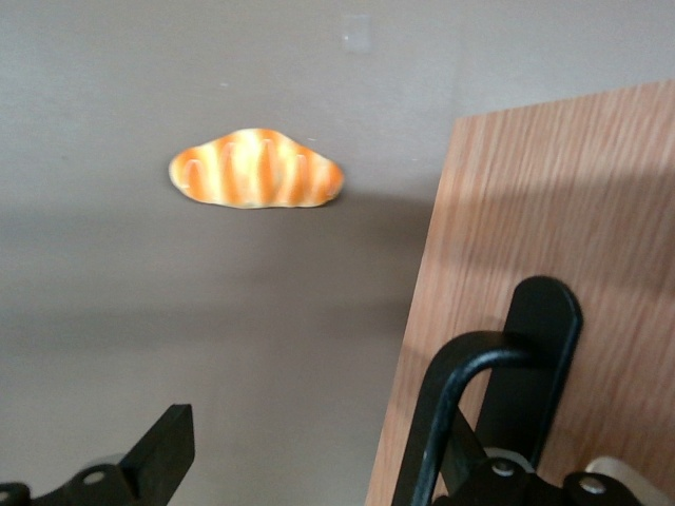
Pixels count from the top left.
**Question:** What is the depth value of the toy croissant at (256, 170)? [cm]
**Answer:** The depth is 31.1cm.

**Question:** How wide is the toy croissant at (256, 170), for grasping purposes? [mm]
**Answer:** Something like 61mm.

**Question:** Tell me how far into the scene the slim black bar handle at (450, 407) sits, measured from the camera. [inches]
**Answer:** 5.0in or so.

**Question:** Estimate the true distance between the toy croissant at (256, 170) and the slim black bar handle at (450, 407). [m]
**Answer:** 0.238m or so.

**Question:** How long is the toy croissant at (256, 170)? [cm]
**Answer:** Around 13.4cm long.

